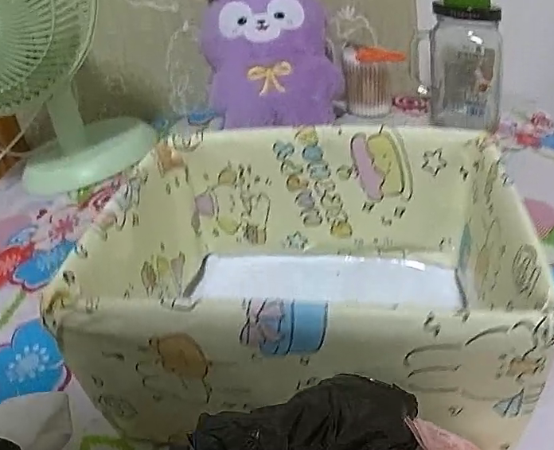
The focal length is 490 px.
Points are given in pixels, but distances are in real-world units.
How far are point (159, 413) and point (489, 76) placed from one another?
0.45 meters

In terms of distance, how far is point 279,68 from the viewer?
0.49 metres

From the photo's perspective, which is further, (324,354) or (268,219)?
(268,219)

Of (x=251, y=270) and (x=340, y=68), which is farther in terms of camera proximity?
(x=340, y=68)

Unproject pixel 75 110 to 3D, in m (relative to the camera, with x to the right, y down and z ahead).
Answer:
(-0.227, -0.143, 0.527)

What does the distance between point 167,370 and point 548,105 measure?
648mm

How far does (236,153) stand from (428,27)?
41.9 centimetres

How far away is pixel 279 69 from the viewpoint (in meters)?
0.49

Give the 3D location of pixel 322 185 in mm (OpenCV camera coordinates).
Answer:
(27, -24, 289)

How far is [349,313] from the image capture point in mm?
150

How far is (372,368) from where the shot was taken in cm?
15.8

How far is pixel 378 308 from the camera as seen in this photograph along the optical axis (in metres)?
0.15

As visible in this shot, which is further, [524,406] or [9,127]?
[9,127]

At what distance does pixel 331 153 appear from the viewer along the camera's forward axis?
0.915 ft

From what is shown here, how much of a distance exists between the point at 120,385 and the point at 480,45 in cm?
45.0

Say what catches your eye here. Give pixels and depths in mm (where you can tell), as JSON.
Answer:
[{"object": "crumpled black plastic bag", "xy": [308, 436]}, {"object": "open pale-yellow cartoon-print box", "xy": [308, 350], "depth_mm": 158}, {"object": "purple plush toy", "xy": [267, 47], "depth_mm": 486}]

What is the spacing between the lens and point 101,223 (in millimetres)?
223

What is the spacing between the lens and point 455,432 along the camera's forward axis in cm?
16.9
